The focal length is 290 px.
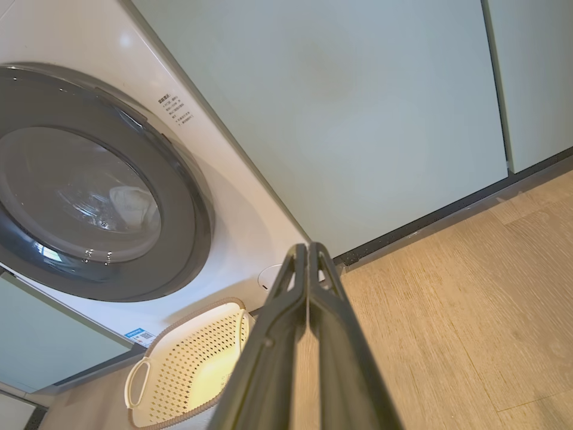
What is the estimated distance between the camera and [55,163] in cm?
53.1

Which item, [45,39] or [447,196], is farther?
[447,196]

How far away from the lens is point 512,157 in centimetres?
52.8

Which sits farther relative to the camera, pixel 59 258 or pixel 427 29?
pixel 59 258

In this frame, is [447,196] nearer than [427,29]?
No

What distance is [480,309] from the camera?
19.68 inches

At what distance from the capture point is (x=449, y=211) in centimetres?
61.6

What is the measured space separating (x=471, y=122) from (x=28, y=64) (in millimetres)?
687

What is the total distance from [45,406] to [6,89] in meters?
1.243

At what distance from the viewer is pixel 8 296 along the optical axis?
28.63 inches

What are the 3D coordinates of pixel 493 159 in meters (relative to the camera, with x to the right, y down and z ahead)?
(0.400, -0.107, 0.530)

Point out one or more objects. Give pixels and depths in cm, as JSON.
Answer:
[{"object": "clothes", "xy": [132, 202], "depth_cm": 57.4}]

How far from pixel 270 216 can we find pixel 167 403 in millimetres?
492

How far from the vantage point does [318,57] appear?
42.1 centimetres

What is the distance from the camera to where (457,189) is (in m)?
0.571

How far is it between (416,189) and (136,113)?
50.8cm

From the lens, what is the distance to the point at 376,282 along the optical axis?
0.662m

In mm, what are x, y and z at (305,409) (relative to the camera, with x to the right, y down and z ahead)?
(37, 383, 568)
